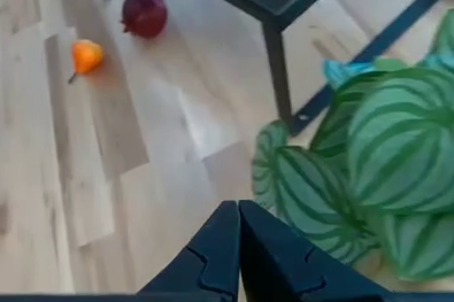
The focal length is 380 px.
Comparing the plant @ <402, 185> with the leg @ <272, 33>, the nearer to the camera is the plant.
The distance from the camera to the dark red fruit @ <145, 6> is 382 mm.
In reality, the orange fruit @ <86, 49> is 32 mm wide.
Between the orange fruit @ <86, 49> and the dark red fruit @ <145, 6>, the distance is 77 mm.
